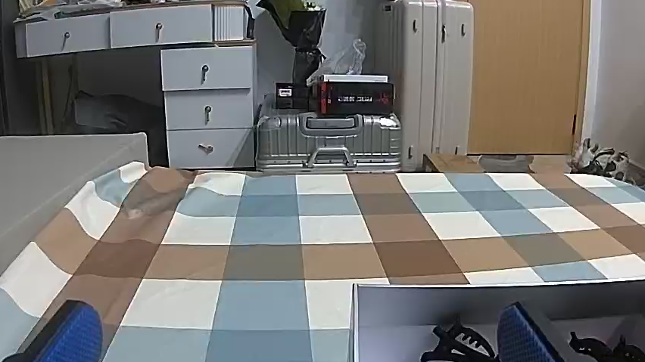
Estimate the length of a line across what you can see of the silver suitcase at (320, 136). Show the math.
Physical size ≈ 46.9 cm
Opposite edges: (257, 136), (401, 136)
Size in the image = 401 − 257 = 144 px
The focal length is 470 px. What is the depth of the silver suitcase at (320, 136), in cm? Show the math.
Distance from the camera = focal length × physical size / size in the image = 470 × 46.9 / 144 = 153.1 cm
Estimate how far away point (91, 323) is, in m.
0.099
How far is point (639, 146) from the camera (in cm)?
182.1
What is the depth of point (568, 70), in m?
2.161
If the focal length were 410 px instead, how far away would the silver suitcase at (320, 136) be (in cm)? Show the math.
Distance from the camera = focal length × physical size / size in the image = 410 × 46.9 / 144 = 133.5 cm
